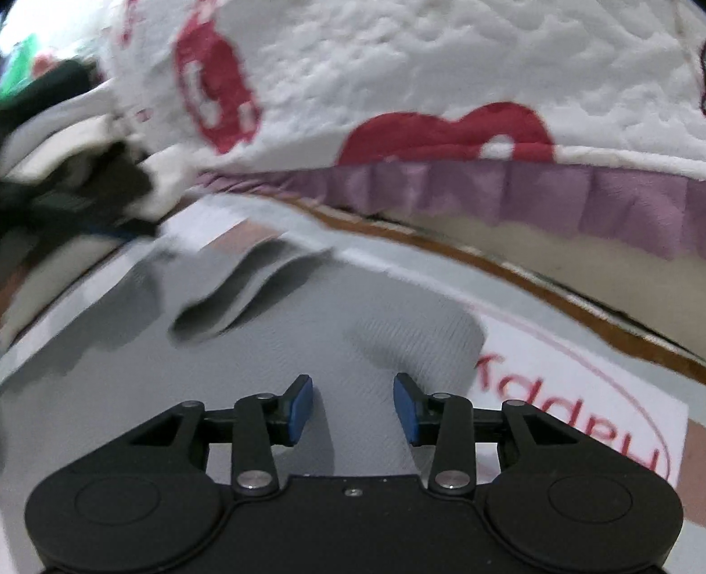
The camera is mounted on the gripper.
i need the depth for pixel column 581, row 162
(Unit: centimetres) Answer in JSON. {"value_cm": 15.4}
What's the z-distance of pixel column 439, row 277 from the camera (centimetres)? Answer in JSON. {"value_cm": 24.5}
What is the distance between the camera and pixel column 400, row 41 (centimetres)? Answer in JSON. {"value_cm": 18.5}
